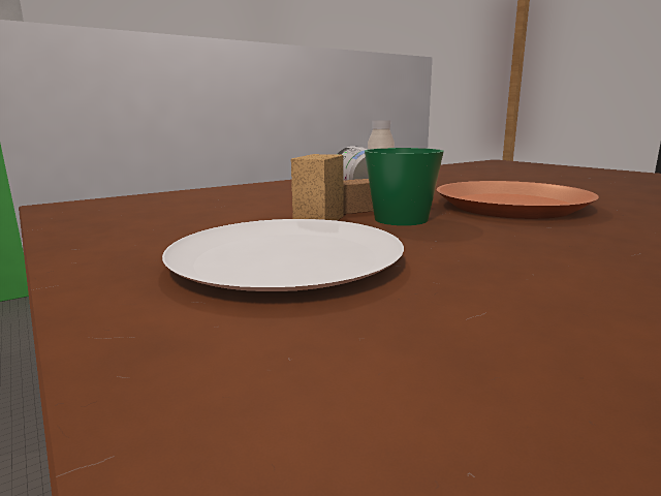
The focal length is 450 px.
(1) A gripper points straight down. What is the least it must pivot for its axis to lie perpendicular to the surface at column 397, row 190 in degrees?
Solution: Approximately 80 degrees.
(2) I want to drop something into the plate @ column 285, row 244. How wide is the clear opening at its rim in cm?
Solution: Approximately 19.8 centimeters.
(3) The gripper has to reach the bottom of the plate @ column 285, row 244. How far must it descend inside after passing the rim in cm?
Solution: Approximately 1.1 centimeters.
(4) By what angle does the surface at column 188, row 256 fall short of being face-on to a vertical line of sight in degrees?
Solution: Approximately 22 degrees.
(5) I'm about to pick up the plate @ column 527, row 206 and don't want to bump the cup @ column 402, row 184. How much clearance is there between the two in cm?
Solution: Approximately 3.8 centimeters.
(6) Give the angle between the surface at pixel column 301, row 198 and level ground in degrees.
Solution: Approximately 90 degrees.
